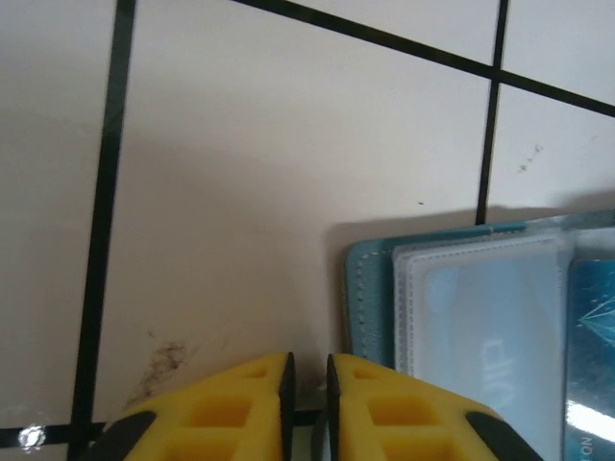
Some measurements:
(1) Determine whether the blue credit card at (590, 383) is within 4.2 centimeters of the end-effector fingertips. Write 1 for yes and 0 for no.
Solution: 0
